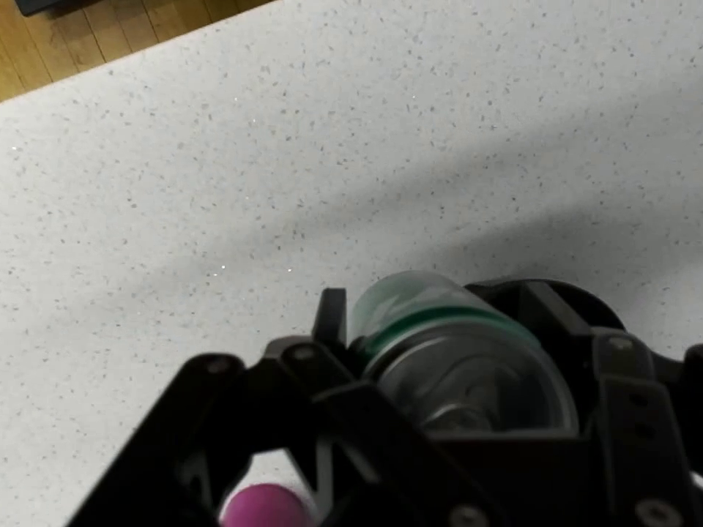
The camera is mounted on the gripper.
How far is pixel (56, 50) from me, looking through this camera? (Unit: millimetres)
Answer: It's 1094 mm away.
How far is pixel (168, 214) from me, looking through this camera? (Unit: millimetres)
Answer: It's 321 mm away.
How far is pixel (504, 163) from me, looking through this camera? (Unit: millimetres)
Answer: It's 336 mm away.
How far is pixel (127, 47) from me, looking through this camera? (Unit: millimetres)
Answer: It's 1104 mm away.
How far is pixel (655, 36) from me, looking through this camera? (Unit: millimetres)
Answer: It's 326 mm away.
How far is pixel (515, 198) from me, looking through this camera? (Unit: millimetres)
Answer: It's 343 mm away.
